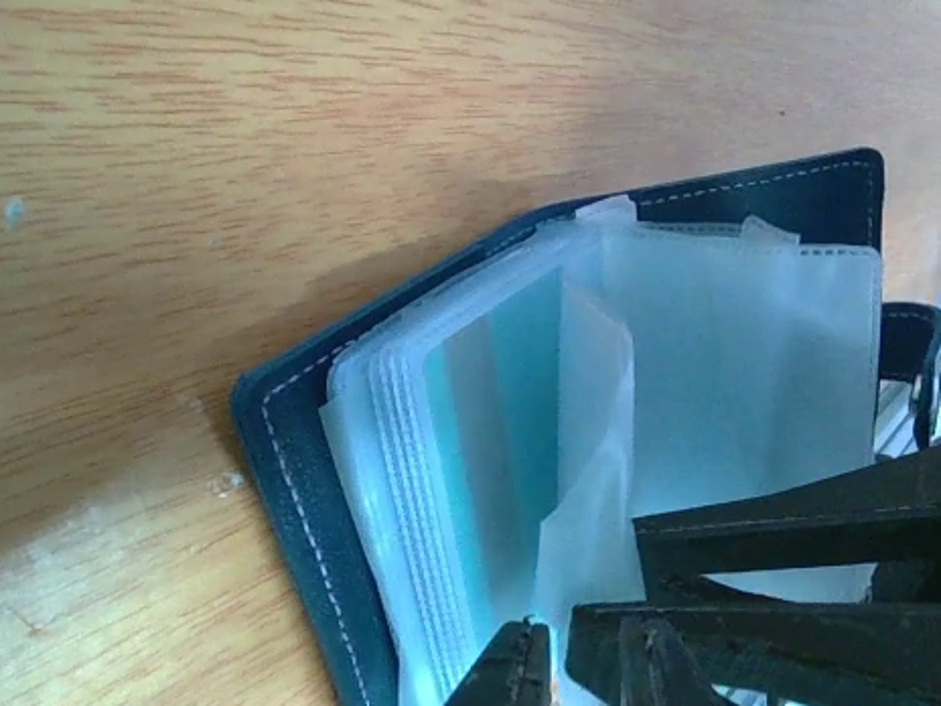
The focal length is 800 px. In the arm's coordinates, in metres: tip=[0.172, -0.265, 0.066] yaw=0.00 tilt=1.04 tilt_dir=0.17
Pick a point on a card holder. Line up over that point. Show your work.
Card holder: at (284, 469)
Where the gripper would land: (293, 547)
Offset right in the picture ≈ 0.000 m
Offset up in the picture ≈ 0.013 m
Picture right, in the arm's axes = (cos(yaw), sin(yaw)) = (cos(0.00), sin(0.00)) = (1.000, 0.000)
Picture up, in the arm's axes = (-sin(yaw), cos(yaw)) = (0.000, 1.000)
Move = offset right · picture right + offset up · picture up = 0.000 · (1.000, 0.000) + 0.013 · (0.000, 1.000) = (0.000, 0.013) m
New position = tip + move = (0.172, -0.265) + (0.000, 0.013) = (0.172, -0.252) m
Distance to move = √(0.000² + 0.013²) = 0.013 m
Lined up before the move (within 0.02 m)? 0.013 < 0.02, so yes
